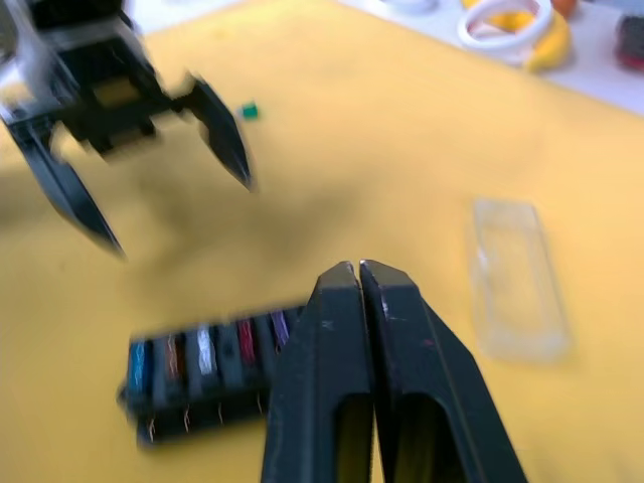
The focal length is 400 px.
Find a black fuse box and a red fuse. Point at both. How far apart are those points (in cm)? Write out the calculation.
Black fuse box: pixel (197, 377), depth ≈ 16.7 cm
Red fuse: pixel (247, 346), depth ≈ 17.4 cm
Difference in the image plane ≈ 2.3 cm
Depth difference = 17.4 − 16.7 = 0.7 cm
Distance = √(difference in the image plane² + depth difference²) = √(2.3² + 0.7²) = 2.4 cm
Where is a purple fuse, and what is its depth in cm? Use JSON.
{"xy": [280, 329], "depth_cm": 17.9}
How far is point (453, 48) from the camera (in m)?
0.43
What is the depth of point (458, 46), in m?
0.43
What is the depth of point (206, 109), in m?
0.22
